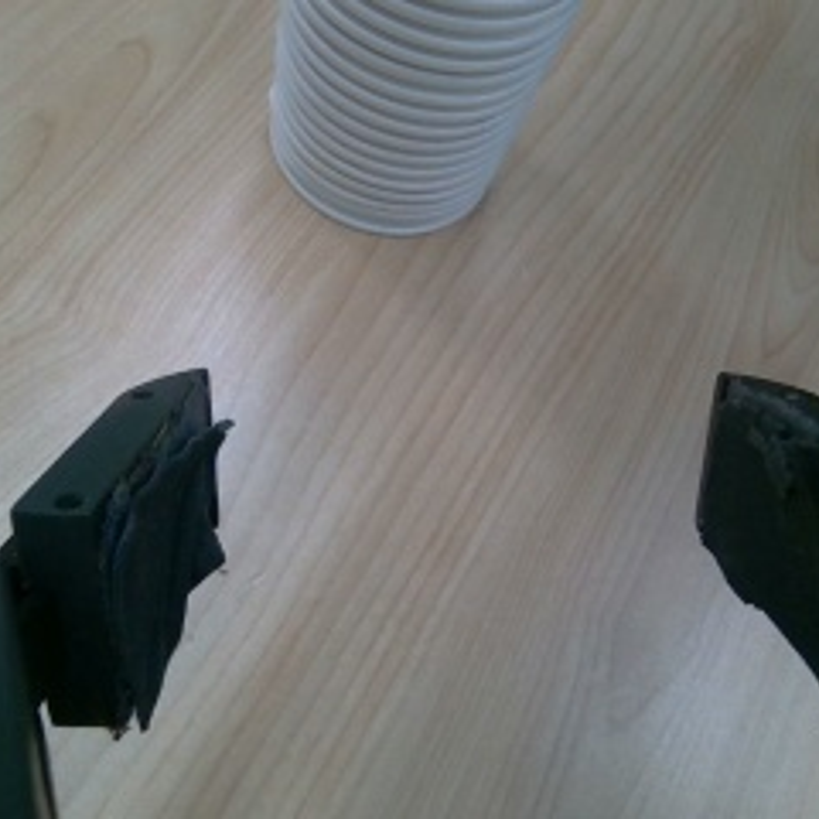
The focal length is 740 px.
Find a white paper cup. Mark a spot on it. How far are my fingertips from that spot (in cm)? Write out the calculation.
Where the fingertips would meet: pixel (448, 459), depth ≈ 11.4 cm
White paper cup: pixel (407, 76), depth ≈ 17.0 cm
Forward = object depth − fingertip depth = 17.0 − 11.4 = 5.6 cm
Right of the fingertips ≈ -0.4 cm
Down from the fingertips ≈ -8.4 cm
Total distance = √(forward² + right² + down²) = √(5.6² + (-0.4)² + (-8.4)²) = 10.1 cm
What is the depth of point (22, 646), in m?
0.06
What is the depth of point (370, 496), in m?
0.19
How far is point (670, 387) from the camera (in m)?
0.22
